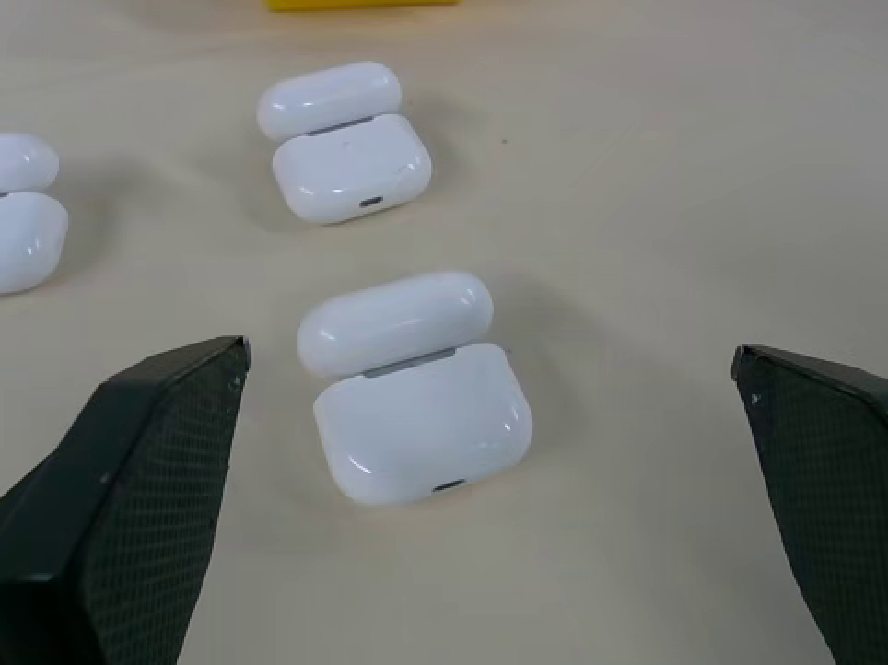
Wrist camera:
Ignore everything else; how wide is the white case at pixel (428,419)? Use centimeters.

5.2 centimetres or so.

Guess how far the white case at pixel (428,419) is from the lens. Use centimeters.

Its depth is about 18.2 centimetres.

